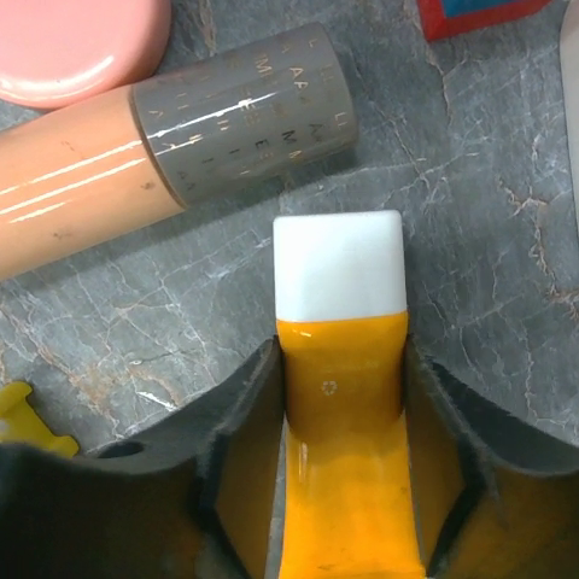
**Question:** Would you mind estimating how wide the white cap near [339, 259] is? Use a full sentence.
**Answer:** A grasp on the white cap near [339, 259] requires a jaw opening of about 3.2 centimetres.

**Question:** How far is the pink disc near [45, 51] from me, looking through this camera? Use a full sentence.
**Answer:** Measured from the camera, the pink disc near [45, 51] is 11.8 centimetres away.

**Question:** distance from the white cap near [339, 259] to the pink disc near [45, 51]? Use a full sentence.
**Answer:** The vector from the white cap near [339, 259] to the pink disc near [45, 51] has a length of 8.3 centimetres.

